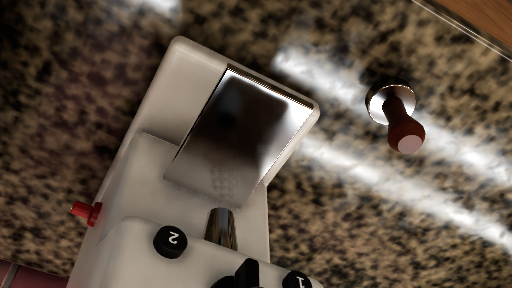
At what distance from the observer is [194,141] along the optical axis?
1.495 feet

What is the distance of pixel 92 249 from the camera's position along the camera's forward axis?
416 millimetres

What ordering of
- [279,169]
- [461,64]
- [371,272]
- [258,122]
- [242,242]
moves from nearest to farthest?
[258,122]
[242,242]
[461,64]
[279,169]
[371,272]

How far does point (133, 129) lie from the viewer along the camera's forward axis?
0.535m

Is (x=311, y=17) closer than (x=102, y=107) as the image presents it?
Yes

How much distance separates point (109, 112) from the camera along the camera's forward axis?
554mm

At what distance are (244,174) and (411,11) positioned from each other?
0.776ft

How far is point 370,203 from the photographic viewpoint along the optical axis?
64.6cm

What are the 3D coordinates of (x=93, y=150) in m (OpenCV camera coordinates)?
(-0.199, 0.008, 0.587)

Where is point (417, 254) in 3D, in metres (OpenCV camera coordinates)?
(0.240, 0.164, 0.710)

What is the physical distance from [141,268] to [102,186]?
31.7 cm

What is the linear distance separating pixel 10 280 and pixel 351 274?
1.668 ft

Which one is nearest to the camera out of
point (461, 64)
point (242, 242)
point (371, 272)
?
point (242, 242)

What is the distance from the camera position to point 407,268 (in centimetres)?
72.9

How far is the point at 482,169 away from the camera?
0.612 m

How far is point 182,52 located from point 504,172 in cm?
43.6

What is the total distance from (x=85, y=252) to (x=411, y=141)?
13.40 inches

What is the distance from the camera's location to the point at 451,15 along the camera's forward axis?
496mm

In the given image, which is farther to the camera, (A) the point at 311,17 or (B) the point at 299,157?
(B) the point at 299,157

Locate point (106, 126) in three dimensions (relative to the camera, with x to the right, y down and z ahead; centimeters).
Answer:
(-17.7, -2.1, 56.5)

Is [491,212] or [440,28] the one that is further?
[491,212]

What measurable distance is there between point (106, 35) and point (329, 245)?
42.0cm

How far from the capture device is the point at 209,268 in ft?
1.064
